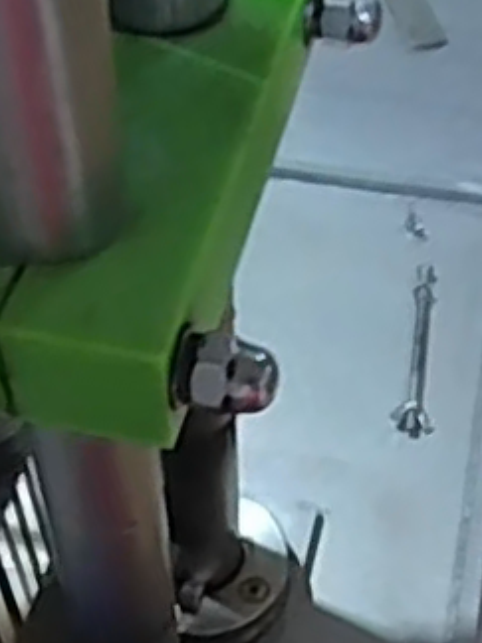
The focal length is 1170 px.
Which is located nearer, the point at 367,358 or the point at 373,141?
the point at 367,358

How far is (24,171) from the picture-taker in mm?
251

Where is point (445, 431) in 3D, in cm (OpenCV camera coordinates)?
(10.8, 5.8, 61.7)

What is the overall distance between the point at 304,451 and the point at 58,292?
0.372 metres

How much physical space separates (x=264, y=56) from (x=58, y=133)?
0.267 ft

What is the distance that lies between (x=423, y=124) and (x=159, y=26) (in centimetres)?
50.9

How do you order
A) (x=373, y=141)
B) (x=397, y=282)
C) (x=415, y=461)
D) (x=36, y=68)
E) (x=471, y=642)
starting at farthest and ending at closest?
(x=373, y=141), (x=397, y=282), (x=415, y=461), (x=471, y=642), (x=36, y=68)

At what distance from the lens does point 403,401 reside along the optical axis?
0.627 metres

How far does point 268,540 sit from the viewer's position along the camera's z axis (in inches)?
21.46

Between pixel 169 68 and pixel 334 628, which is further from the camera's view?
pixel 334 628

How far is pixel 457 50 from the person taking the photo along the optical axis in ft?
2.861

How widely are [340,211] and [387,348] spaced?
12.2 centimetres

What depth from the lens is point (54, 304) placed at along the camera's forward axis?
24.8 centimetres

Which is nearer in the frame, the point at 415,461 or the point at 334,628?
the point at 334,628

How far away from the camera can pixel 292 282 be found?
0.702 m

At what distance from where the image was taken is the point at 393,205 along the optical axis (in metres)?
0.746

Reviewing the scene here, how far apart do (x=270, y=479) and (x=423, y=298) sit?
0.537 feet

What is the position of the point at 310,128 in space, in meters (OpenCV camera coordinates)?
(0.047, -0.129, 0.796)

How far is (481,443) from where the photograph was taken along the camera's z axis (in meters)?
0.613

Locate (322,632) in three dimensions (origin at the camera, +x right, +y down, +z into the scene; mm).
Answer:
(38, 144, 536)

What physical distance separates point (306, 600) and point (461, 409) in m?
0.146

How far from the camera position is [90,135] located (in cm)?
25.2

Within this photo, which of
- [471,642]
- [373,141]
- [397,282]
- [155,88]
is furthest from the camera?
[373,141]
